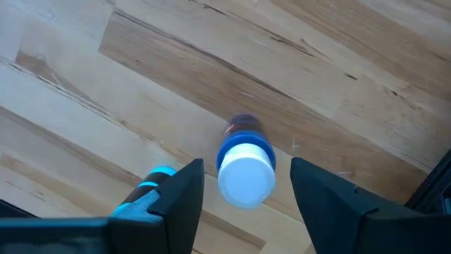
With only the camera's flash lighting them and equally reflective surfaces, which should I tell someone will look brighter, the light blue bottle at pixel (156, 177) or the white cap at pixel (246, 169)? The white cap.
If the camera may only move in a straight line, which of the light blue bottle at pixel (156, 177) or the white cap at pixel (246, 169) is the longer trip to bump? The light blue bottle.
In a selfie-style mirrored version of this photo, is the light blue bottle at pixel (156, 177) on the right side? Yes.
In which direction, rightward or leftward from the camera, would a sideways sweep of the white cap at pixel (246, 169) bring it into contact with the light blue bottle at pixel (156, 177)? Leftward.
